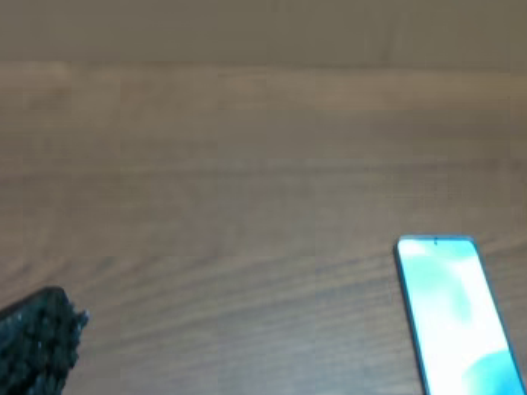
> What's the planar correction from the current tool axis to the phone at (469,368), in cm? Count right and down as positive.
11.5, 24.3
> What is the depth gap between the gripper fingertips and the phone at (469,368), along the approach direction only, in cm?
18.6
